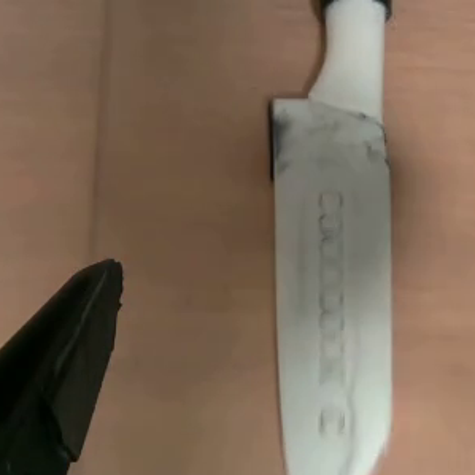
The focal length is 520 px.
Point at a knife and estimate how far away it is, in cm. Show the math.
Position in the image: (331, 156)
Edge pixels: (277, 265), (390, 264)
Size in pixels = sqrt((390 - 277)^2 + (265 - 264)^2) = 113 px
Actual size: about 4.6 cm
Distance from the camera = focal length * actual size / size in pixels = 520 * 4.6 / 113 = 21.2 cm
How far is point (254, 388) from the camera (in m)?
0.213
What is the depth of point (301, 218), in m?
0.217
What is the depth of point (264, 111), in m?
0.231
